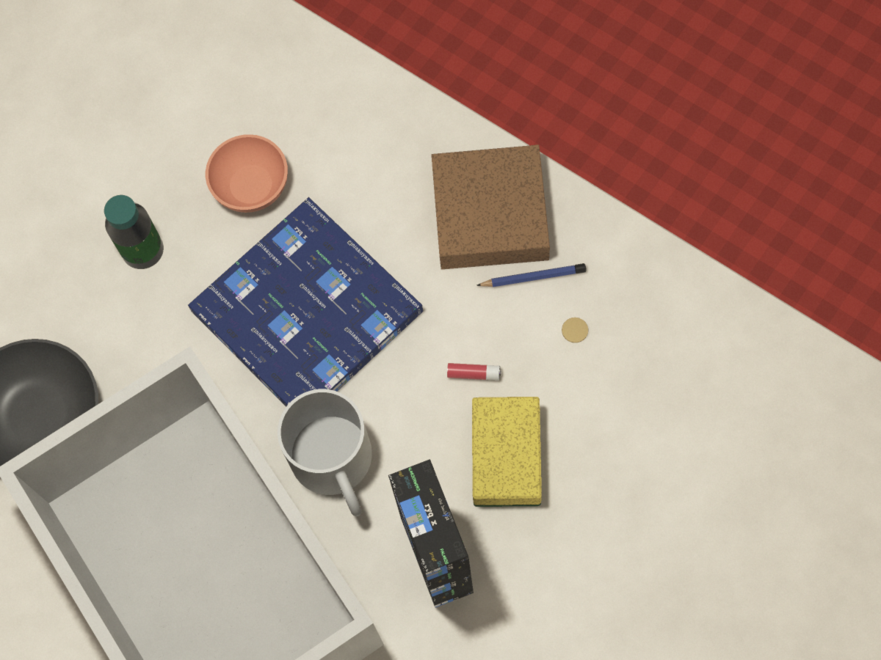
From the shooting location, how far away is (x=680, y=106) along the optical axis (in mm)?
2440

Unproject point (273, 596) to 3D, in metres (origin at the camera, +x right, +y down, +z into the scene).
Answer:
(-0.153, 0.245, 1.521)

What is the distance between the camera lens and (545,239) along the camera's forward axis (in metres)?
1.591

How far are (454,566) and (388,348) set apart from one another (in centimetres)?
29.3

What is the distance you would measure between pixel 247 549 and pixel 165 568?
0.078 m

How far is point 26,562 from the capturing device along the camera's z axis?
1.545 m

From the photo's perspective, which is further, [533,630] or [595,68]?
[595,68]

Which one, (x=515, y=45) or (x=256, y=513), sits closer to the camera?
(x=256, y=513)

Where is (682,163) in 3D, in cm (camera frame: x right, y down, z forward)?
(35.2, -24.2, 241.0)

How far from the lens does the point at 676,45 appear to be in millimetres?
2474

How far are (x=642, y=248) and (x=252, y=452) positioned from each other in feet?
1.457

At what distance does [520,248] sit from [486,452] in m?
0.204

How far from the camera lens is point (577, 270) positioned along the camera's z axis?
5.278 ft

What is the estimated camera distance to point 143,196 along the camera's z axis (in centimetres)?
166.4

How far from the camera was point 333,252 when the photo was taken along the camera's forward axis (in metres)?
1.612

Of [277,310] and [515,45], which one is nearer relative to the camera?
[277,310]

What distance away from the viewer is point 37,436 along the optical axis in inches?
62.24
